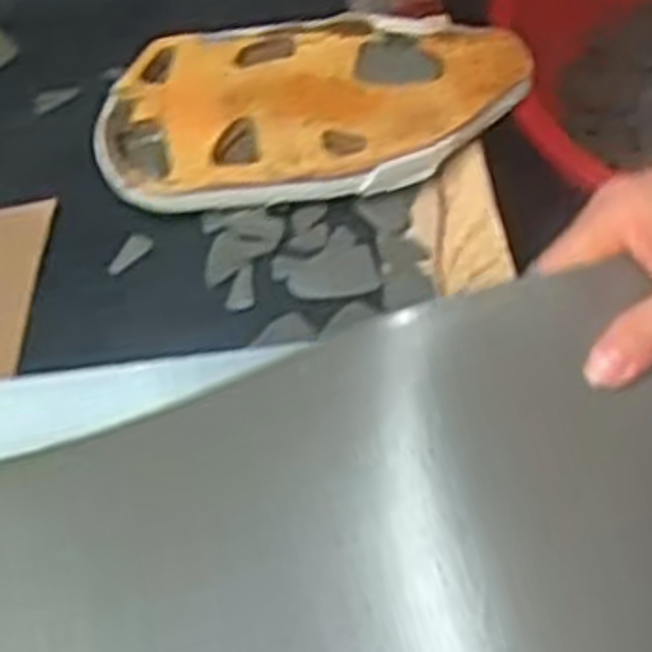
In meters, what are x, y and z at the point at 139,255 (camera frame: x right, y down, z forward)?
(-0.092, -0.035, 0.612)

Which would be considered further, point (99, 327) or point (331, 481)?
point (99, 327)

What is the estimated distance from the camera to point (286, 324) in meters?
0.581

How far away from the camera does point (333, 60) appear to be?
632 mm

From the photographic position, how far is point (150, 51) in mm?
642

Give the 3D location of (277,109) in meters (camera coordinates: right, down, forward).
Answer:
(-0.024, -0.109, 0.619)

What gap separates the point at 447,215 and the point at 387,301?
0.181 feet

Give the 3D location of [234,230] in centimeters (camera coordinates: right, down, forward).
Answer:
(-4.5, -4.7, 61.3)

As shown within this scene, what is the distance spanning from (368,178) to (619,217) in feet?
0.532

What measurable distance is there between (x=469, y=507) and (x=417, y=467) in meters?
0.023

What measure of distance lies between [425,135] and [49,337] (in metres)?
0.206

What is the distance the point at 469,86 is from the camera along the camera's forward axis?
614mm

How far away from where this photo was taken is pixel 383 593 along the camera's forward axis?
0.446 meters

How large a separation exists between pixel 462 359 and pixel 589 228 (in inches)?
2.76

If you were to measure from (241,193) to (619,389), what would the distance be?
21.8 cm

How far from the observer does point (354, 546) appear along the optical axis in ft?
1.497

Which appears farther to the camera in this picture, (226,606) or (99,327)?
(99,327)

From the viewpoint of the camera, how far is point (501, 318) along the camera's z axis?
481mm

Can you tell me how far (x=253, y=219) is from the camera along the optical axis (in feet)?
2.014

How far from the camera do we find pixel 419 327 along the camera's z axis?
48.1cm

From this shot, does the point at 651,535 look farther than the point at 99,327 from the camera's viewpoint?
No
